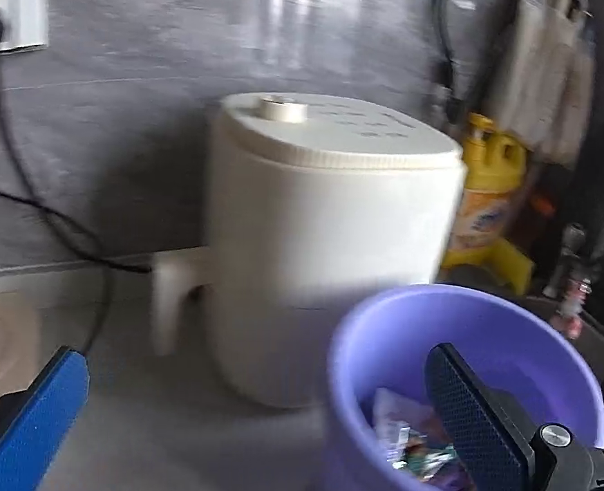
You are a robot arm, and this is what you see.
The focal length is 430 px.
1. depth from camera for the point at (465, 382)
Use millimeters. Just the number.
93
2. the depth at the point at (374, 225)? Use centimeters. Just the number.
30.0
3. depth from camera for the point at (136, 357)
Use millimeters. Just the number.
414
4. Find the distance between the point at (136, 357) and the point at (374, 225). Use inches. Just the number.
11.2
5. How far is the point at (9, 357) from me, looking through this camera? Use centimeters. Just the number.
33.7
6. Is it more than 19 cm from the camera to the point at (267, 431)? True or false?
true
